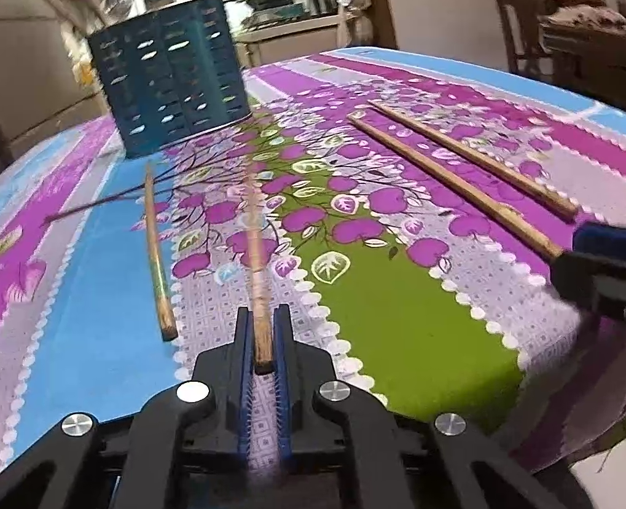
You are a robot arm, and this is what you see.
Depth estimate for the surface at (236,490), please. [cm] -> 9.1cm
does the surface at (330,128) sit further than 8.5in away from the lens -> Yes
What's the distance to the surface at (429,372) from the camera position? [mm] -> 110mm
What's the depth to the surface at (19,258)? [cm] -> 21.9cm
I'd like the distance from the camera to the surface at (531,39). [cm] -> 150.5cm
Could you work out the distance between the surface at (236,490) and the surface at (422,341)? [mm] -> 75mm
